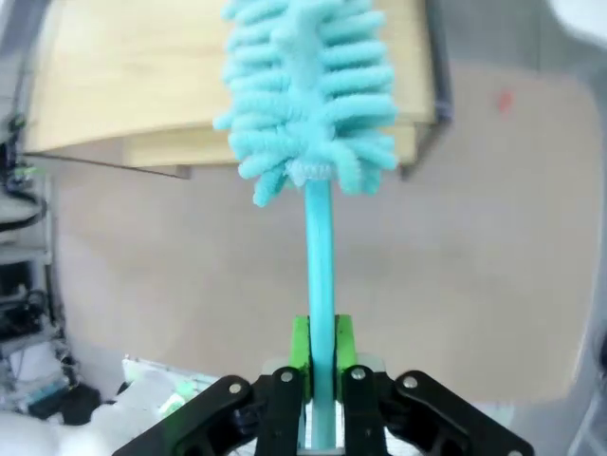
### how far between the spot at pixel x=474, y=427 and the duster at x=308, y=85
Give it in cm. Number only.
12.0

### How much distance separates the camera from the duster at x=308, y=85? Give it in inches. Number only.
4.5

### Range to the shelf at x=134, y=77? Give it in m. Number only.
0.280

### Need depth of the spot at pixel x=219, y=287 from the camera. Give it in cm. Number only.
65.5

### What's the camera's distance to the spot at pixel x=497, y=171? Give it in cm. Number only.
47.8

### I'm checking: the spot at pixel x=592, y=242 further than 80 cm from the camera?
No.

